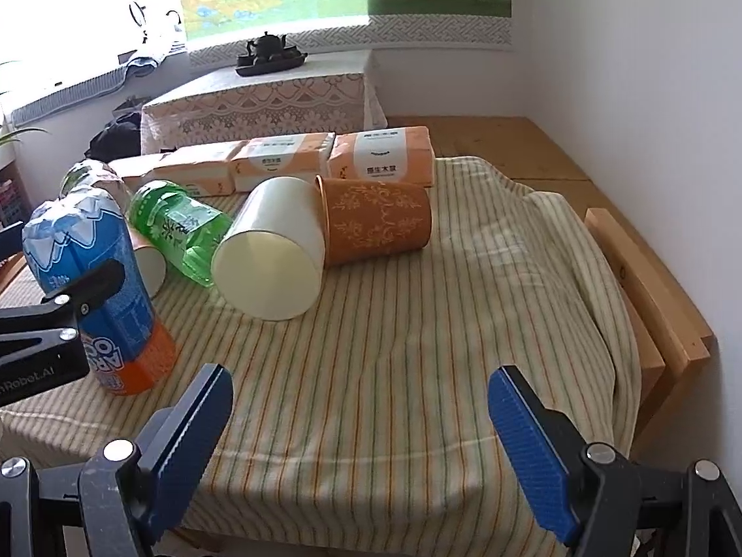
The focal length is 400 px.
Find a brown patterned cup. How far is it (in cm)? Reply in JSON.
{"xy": [369, 219], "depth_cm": 29.8}
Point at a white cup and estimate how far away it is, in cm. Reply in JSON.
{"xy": [267, 264], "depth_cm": 25.5}
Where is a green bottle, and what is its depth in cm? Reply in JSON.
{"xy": [184, 229], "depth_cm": 28.9}
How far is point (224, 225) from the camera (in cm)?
30.1
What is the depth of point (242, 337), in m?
0.269
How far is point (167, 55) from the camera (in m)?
1.590
